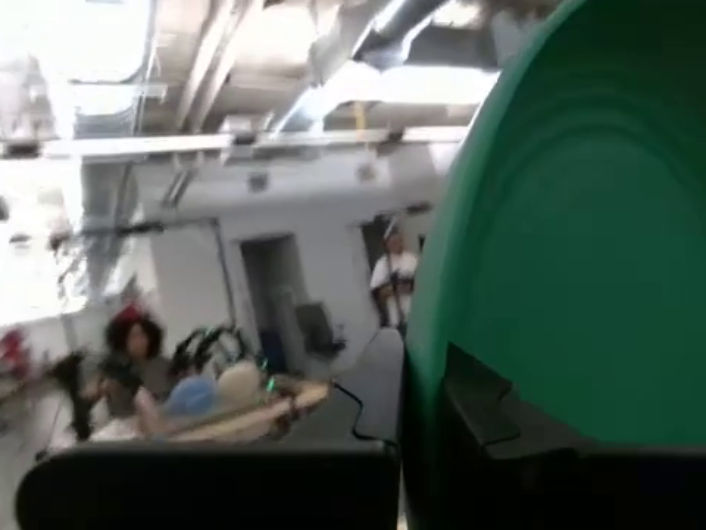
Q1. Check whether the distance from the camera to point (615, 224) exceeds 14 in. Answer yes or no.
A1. no

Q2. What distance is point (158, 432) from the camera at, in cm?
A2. 201.0 cm

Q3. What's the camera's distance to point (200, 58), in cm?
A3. 318.5 cm

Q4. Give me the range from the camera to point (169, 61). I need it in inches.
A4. 129.1 in

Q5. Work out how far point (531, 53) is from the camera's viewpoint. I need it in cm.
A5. 11.4 cm

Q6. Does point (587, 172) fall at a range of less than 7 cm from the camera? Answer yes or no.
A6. no

